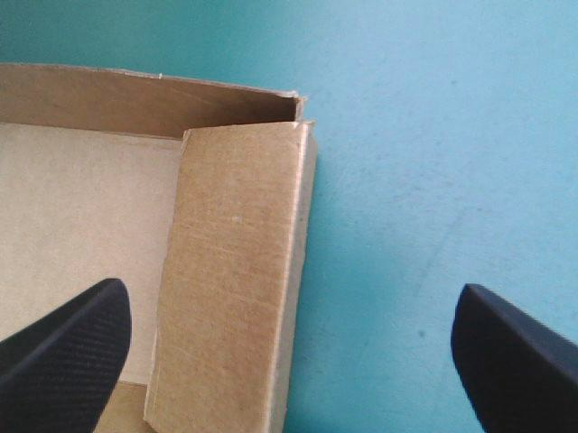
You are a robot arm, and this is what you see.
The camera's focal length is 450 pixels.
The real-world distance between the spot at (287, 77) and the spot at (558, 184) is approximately 195 millimetres.
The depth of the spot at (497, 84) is 302 millimetres.
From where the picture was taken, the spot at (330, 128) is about 316 millimetres away.
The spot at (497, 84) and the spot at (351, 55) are 99 millimetres apart.
